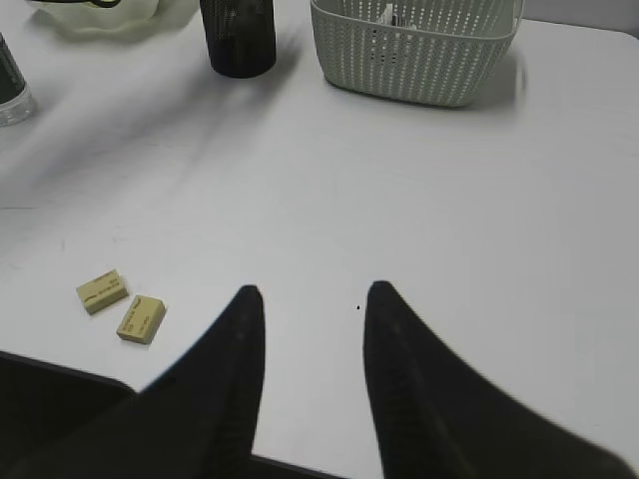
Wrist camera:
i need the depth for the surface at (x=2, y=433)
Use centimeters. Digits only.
31.4
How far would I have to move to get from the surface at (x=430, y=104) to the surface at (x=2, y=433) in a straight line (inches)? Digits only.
17.6
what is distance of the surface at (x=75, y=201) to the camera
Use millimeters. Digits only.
423
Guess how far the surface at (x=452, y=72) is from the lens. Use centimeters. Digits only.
45.6
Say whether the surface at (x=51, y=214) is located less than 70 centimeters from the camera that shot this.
yes
